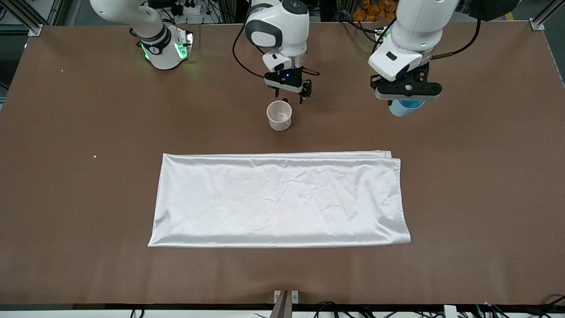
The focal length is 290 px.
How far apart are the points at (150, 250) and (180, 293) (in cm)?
18.2
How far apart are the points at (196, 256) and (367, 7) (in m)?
2.022
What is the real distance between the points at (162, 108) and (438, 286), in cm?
122.2
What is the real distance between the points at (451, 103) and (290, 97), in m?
0.659
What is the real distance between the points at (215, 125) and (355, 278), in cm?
77.3
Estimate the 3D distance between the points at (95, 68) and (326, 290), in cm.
132.0
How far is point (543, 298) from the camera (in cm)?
93.8
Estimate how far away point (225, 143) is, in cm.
114.8
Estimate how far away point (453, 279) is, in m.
0.968
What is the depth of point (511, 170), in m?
1.094
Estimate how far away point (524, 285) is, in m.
0.952
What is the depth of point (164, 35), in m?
1.153
